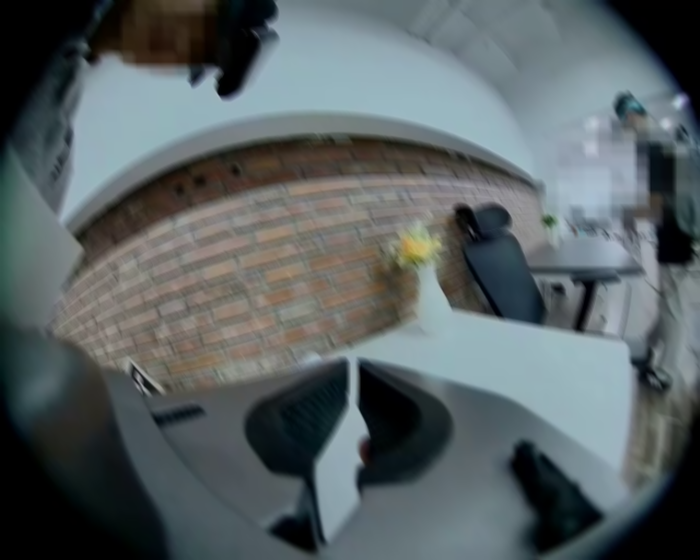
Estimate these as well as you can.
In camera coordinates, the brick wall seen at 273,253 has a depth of 0.439 m.
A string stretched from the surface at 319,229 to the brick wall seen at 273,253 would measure 0.152 m.
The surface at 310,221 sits 0.471 m from the camera.
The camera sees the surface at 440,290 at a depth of 0.431 m.
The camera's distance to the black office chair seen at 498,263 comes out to 0.537 m.
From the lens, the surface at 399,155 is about 0.573 m away.
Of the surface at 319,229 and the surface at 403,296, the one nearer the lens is the surface at 319,229.
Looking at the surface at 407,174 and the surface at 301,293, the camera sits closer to the surface at 301,293.
